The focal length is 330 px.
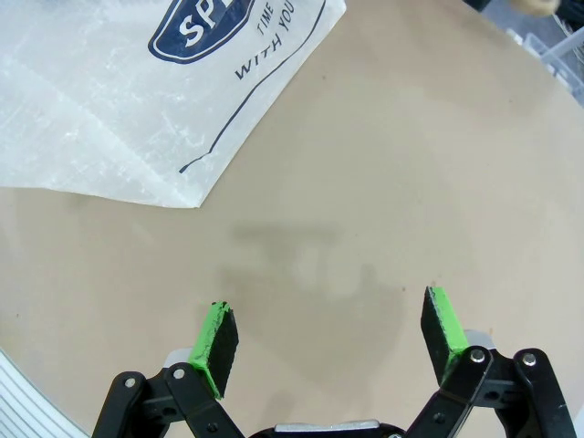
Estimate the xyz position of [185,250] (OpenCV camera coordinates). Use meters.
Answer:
(-0.082, 0.018, 0.262)

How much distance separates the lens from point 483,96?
28.1 cm

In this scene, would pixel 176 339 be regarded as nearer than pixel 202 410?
No

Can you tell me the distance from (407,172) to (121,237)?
0.252m

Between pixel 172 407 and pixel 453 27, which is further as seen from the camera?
pixel 453 27

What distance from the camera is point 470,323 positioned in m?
0.248

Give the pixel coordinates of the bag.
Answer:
(110,101)

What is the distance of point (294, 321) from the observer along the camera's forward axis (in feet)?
0.828

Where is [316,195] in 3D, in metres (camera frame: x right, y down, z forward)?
(0.024, -0.027, 0.268)

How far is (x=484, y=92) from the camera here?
282 mm

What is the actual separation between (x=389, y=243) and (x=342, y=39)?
0.203 meters

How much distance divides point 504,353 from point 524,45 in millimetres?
360

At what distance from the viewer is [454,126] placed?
0.276 metres

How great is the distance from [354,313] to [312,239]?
0.067 metres

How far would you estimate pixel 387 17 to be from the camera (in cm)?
29.6

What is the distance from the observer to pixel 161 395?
93mm

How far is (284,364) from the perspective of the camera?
0.811 ft
